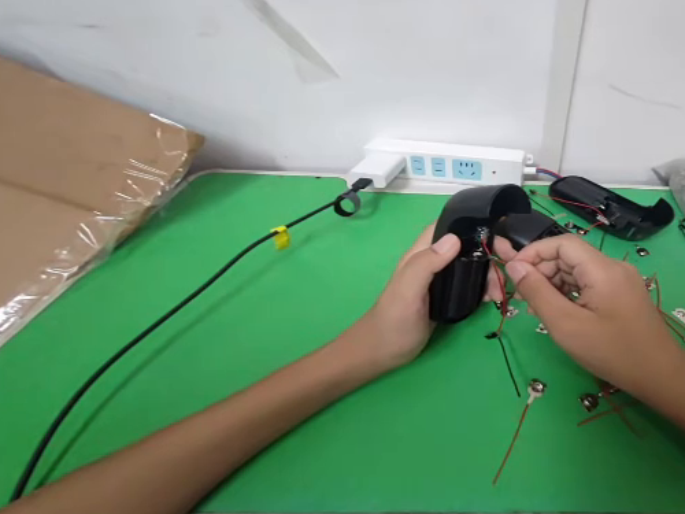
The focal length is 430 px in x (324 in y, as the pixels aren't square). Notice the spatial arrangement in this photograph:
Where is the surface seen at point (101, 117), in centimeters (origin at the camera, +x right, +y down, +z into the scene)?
(-20.7, -17.2, 48.6)

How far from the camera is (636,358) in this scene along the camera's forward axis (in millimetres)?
225

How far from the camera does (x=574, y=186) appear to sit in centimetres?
41.2

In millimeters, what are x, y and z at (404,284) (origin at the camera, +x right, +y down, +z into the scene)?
(36, 24, 291)

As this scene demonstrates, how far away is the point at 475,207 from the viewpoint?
0.276 metres

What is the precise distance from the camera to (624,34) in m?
0.297

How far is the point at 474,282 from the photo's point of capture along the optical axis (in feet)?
1.074

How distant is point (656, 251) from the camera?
363 mm

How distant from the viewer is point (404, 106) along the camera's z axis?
45.5cm

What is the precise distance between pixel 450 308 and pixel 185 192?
0.381m

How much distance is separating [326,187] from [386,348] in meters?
0.295

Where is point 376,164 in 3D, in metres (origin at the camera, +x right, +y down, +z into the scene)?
(0.028, -0.127, 0.476)

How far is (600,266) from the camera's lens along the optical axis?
0.244 meters

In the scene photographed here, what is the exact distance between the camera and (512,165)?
0.432 m
